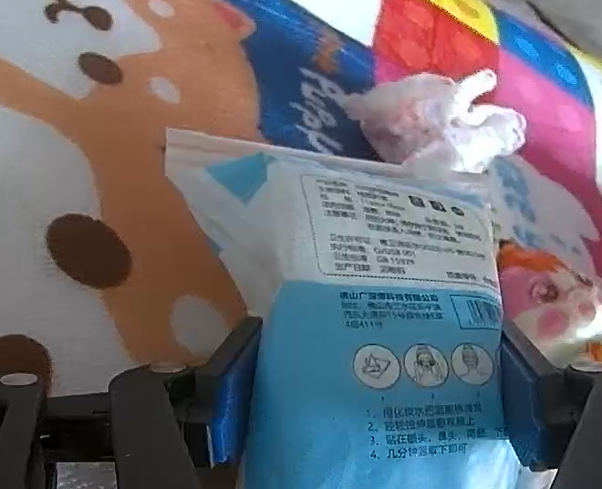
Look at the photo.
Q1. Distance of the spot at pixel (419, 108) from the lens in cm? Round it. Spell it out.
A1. Twenty-five centimetres.

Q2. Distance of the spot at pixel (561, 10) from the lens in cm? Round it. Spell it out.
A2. One hundred forty-two centimetres.

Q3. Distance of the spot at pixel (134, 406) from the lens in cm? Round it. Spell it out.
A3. Nine centimetres.

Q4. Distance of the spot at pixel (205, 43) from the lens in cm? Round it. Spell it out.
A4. Twenty-six centimetres.

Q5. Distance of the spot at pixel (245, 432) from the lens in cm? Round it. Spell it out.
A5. Twelve centimetres.

